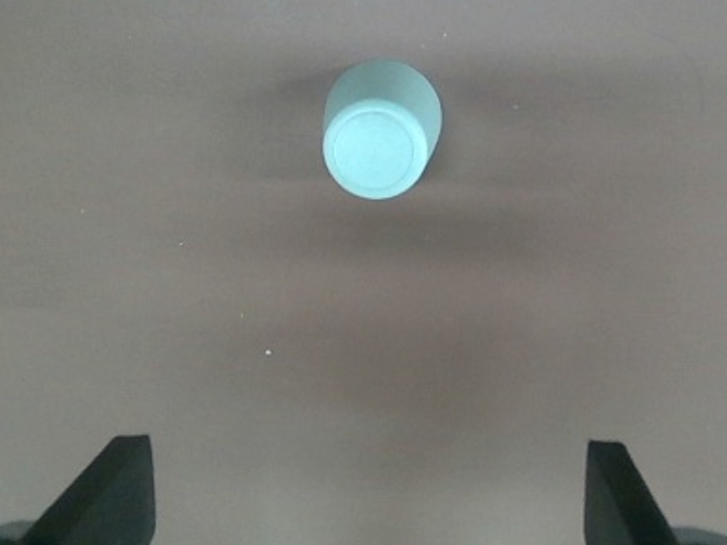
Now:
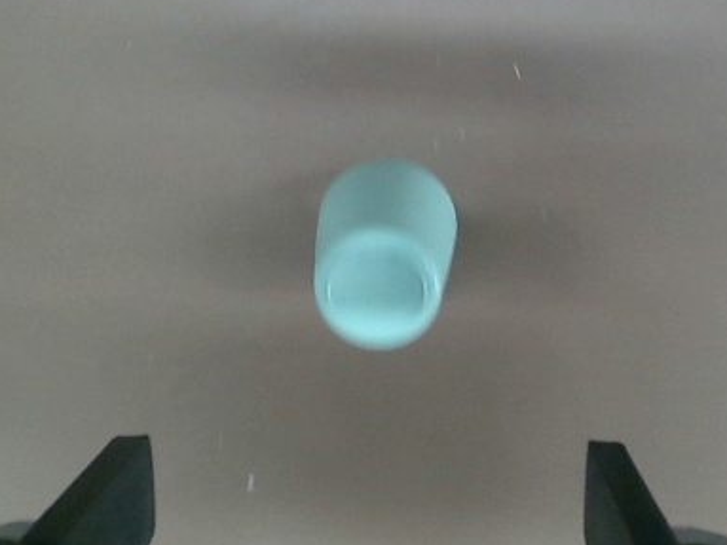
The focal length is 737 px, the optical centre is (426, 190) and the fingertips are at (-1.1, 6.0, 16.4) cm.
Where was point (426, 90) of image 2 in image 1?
out of view
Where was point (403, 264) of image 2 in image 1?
[397, 127]
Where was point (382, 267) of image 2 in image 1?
[379, 127]
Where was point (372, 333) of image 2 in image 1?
[372, 185]
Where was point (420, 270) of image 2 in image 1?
[411, 132]
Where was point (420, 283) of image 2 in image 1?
[411, 143]
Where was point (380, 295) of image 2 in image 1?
[377, 150]
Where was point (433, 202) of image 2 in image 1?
[422, 89]
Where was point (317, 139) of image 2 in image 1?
[324, 42]
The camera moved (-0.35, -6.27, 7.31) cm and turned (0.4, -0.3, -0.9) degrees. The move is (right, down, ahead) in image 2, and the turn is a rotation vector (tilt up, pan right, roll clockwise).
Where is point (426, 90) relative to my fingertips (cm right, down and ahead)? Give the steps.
Same point in image 1: out of view, so can't triangulate
Depth by eye ≈ 37.6 cm
Right of the camera = (x - centre x) × depth / focal length = (426 - 426) × 37.6 / 737 = 0.0 cm
Down from the camera = (y - centre y) × depth / focal length = (90 - 190) × 37.6 / 737 = -5.1 cm
Offset = (right, down, depth) - fingertips = (0.0, -5.1, 37.6) - (-1.1, 6.0, 16.4) = (1.1, -11.1, 21.2) cm
Between the fingers? no
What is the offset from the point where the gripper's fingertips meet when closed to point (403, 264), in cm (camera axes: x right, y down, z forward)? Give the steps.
Same point in image 1: (397, 127)
Lens distortion: small
Corrected for the turn = (397, 127) rotated by (-0.4, 0.3, 0.9) degrees = (402, 132)
Parallax in y = 132 - 264 = -132 px
Pixels from centre = 132 - 190 = -58 px
Depth = (focal length × move down - pixels from centre × move ahead) / parallax = (737 × (-6.27) - (-58) × 7.31) / (-132) = (-4620.99 - (-423.98)) / (-132) = -4197.01 / (-132) = 31.8 cm
Right of the camera = (x - centre x) × depth / focal length = (403 - 426) × 31.8 / 737 = -1.0 cm
Down from the camera = (y - centre y) × depth / focal length = (264 - 190) × 31.8 / 737 = 3.2 cm
Offset = (right, down, depth) - fingertips = (-1.0, 3.2, 31.8) - (-1.1, 6.0, 16.4) = (0.1, -2.8, 15.4) cm
Between the fingers? no
